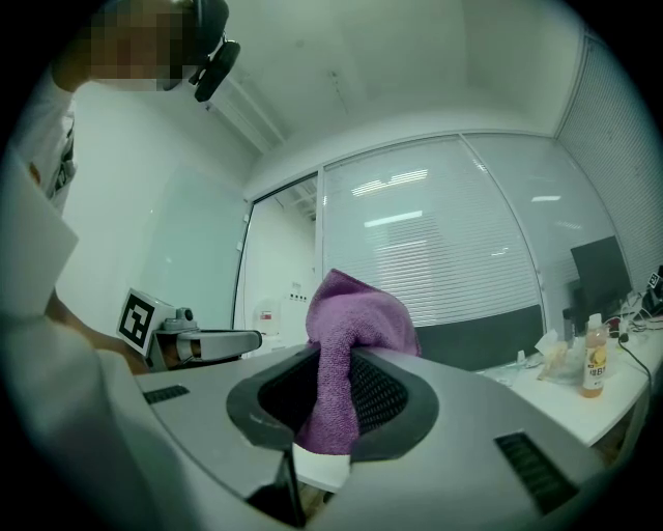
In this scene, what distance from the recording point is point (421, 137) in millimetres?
1025

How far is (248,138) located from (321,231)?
220.1 centimetres

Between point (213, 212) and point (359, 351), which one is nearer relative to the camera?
point (359, 351)

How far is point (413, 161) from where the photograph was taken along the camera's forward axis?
3.362 ft

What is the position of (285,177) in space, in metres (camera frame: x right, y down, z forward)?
(-0.526, -0.948, 1.503)

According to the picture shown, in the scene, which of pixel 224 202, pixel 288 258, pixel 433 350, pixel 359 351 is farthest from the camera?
pixel 288 258

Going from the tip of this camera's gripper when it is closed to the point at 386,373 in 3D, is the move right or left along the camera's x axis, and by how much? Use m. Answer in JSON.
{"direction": "right", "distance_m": 0.031}

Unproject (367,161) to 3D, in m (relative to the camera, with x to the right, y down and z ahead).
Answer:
(0.284, -0.918, 1.202)

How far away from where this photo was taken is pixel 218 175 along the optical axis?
155.2 centimetres

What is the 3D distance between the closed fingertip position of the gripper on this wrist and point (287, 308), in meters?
2.257

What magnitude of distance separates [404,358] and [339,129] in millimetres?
2207

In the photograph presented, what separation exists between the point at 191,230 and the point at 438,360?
187.4 cm

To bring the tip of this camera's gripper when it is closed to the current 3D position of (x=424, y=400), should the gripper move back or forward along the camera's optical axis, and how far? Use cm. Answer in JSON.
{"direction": "back", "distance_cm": 6.9}

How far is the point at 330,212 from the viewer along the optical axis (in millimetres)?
1145

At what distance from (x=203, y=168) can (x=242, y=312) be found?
180.4 centimetres

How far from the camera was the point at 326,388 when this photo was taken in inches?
3.45

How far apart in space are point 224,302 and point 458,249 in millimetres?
1785

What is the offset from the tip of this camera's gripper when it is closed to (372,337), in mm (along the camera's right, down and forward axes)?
(33, -3, -4)

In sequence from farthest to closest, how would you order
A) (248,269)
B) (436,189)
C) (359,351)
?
(248,269)
(436,189)
(359,351)

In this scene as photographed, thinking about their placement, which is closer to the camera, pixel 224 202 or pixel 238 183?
pixel 224 202

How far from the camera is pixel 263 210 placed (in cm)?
207.5

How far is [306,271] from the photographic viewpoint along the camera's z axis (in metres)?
2.802

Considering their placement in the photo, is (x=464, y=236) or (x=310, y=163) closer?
(x=464, y=236)

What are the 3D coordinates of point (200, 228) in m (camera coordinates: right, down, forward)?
(-1.164, -0.328, 1.094)

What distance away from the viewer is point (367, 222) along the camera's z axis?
1.000m

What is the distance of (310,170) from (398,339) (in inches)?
64.51

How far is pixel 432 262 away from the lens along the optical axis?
76.5cm
